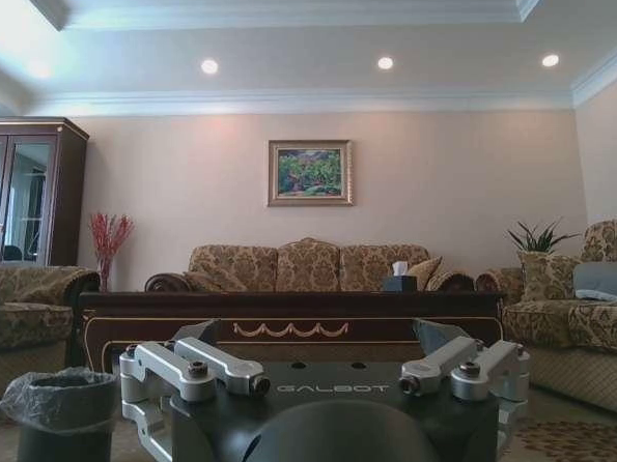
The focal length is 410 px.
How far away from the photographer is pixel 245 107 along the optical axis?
399.3 cm

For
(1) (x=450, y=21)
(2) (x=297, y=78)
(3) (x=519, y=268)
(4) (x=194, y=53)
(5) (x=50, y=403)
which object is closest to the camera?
(5) (x=50, y=403)

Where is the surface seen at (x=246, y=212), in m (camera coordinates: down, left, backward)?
(-0.170, 0.584, -3.805)

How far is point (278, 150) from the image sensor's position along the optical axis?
3906mm

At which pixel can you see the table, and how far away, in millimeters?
[283,317], 1606 millimeters

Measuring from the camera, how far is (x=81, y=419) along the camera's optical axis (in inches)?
39.13

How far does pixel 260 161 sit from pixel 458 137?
1920mm

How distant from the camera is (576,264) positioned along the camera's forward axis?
234.6 centimetres

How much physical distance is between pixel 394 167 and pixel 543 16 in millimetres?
1600

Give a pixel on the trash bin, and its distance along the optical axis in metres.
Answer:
(61, 411), 0.964 metres

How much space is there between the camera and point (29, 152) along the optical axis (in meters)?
3.494

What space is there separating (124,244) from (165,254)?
0.398 meters

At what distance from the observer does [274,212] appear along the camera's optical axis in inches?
149.84

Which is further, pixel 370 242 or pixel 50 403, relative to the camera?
pixel 370 242

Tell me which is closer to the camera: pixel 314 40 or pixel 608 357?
pixel 608 357

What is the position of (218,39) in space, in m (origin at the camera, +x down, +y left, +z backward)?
(-1.525, 0.718, -3.208)

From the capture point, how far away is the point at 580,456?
1.252 meters

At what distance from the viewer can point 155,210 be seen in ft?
12.492

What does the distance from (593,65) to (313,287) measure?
316.9cm
